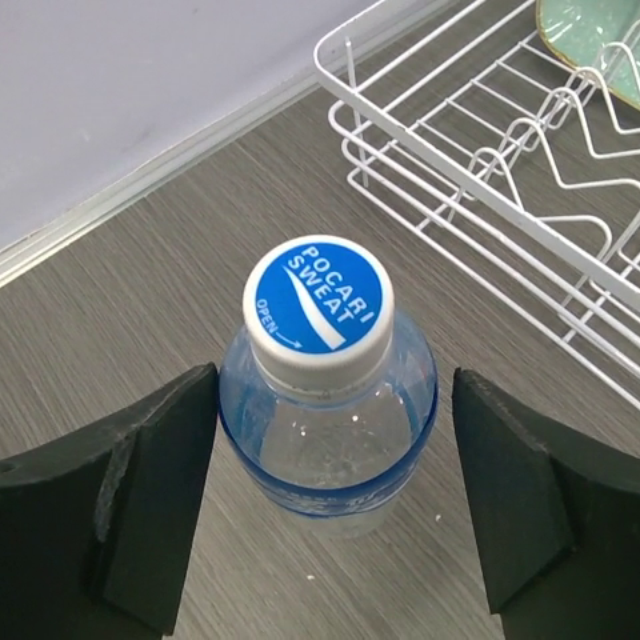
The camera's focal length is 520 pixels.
Query: Quick check: is the bottle more than 3.2 cm away from the fingertips on the gripper, as the crow flies?
(a) Yes
(b) No
Result: (a)
Query: In camera-relative terms, what left/right, up/down and forward/back movement carries the bottle at 328,372 to the position of the white cap at 319,296? Give it in cm.
Result: 0.2 cm to the left, 1.4 cm up and 0.0 cm forward
